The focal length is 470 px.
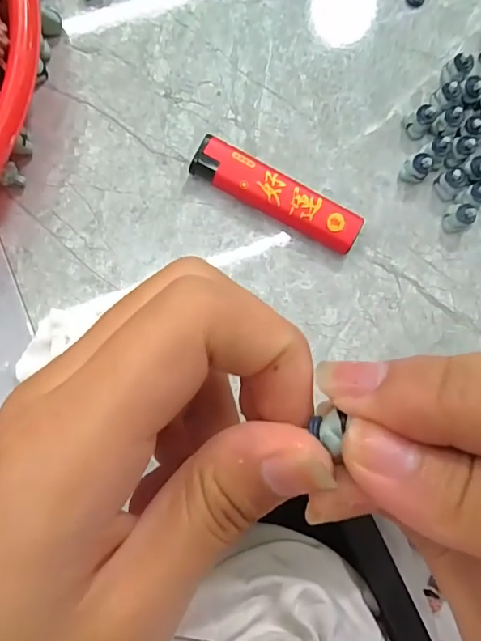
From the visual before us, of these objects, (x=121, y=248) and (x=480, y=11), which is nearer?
(x=121, y=248)

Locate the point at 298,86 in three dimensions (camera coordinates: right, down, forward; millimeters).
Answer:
(27, -109, 218)

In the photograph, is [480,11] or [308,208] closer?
[308,208]

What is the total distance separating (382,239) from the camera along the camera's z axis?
0.21m

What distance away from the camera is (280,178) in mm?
203

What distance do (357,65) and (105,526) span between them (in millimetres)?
223

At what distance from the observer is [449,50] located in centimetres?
22.4

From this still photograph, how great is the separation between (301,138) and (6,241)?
0.14 m

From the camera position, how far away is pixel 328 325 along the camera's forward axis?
209 mm

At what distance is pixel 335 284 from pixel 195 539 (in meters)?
0.14

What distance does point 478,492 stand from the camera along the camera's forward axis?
0.07 meters

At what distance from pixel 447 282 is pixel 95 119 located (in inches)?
6.93

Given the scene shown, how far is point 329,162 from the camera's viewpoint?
0.22 meters

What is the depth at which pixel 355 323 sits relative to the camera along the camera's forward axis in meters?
0.21

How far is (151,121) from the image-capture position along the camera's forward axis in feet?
0.69

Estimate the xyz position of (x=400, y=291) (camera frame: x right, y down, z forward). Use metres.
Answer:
(0.073, -0.013, 0.213)

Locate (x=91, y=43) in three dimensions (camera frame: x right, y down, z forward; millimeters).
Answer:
(-67, -125, 212)

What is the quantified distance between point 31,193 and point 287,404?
0.17m

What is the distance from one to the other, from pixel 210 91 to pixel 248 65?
22 millimetres

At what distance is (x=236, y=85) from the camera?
0.22 metres
